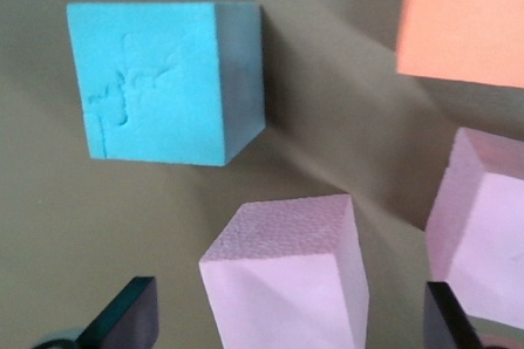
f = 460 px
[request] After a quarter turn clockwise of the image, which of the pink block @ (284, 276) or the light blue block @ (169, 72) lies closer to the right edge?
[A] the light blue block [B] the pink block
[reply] A
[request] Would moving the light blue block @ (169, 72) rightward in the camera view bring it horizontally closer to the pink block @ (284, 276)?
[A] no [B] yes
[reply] B
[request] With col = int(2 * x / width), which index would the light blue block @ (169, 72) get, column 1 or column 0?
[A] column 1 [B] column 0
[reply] B
